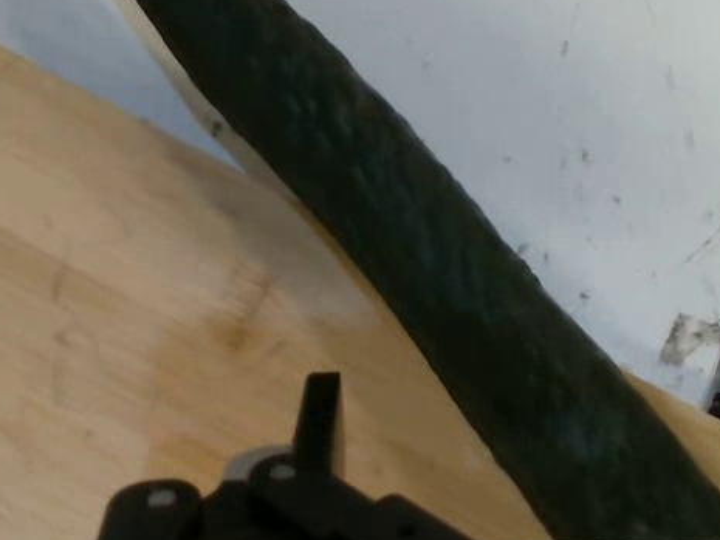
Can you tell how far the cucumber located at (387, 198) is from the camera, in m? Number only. 0.227
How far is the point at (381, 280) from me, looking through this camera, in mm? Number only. 234
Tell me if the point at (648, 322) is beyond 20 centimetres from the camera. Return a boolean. True
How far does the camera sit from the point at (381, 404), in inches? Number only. 9.9
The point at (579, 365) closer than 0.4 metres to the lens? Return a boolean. True
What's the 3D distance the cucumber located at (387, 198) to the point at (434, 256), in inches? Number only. 0.7
